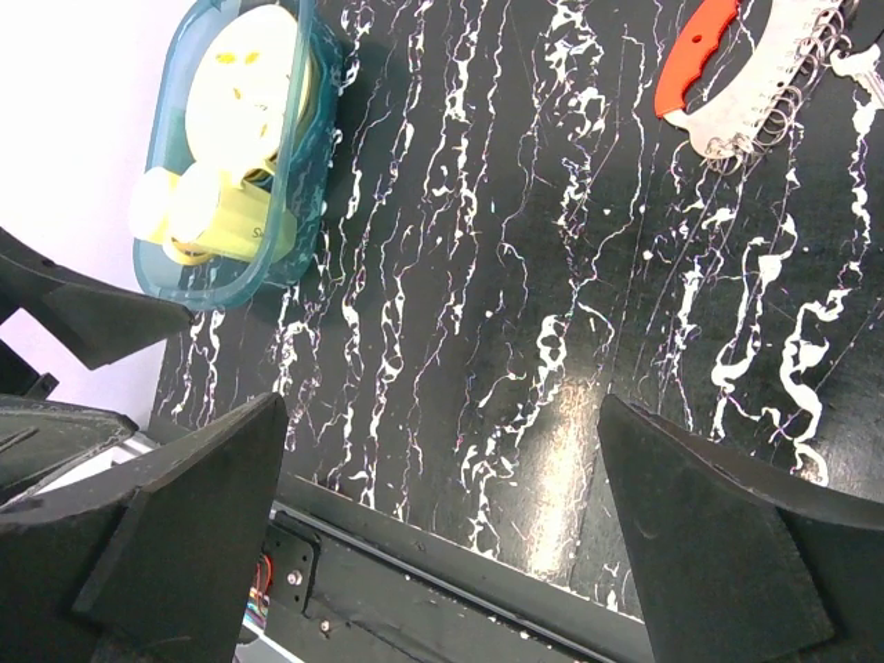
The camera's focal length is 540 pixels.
Prompt: Give the along-axis distance from the fingertip plane to the thin key at 858,65. (in mm)
Response: about 272 mm

Prompt: The thin key at 858,65 — left of the gripper or not? Write 1 for yes and 0 for no.
Response: 0

